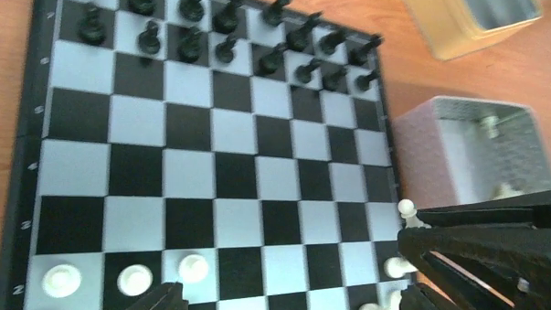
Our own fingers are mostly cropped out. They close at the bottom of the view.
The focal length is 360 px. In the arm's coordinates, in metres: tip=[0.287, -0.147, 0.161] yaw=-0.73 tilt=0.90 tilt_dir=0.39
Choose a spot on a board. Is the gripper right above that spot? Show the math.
Board: at (153, 160)
Where the gripper would land: (183, 306)
Error right in the image ≈ -0.027 m
Error up in the image ≈ 0.084 m
Image right, in the arm's axes = (cos(yaw), sin(yaw)) = (cos(-0.73), sin(-0.73)) = (0.745, -0.667)
Image up, in the arm's axes = (-sin(yaw), cos(yaw)) = (0.667, 0.745)
Move = error right · image right + error up · image up = -0.027 · (0.745, -0.667) + 0.084 · (0.667, 0.745) = (0.036, 0.081) m
Goal = tip + move = (0.287, -0.147) + (0.036, 0.081) = (0.323, -0.066) m
Length of the move = √(0.036² + 0.081²) = 0.089 m
Lined up (within 0.02 m)? 0.089 ≥ 0.02, so no
